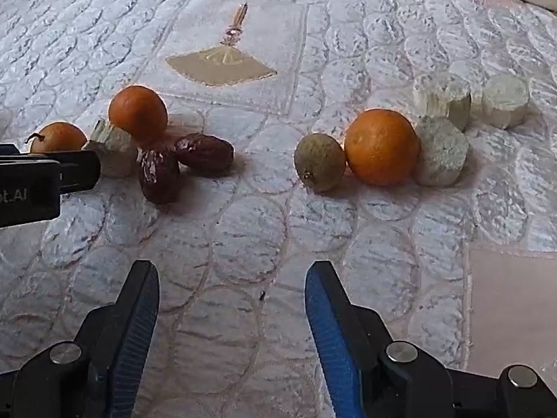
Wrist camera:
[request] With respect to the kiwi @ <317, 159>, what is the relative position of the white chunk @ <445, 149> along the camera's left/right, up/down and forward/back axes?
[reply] 0.061m right; 0.005m up; 0.005m back.
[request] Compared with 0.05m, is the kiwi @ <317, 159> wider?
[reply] Nope.
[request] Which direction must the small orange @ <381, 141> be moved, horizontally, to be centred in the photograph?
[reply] Left.
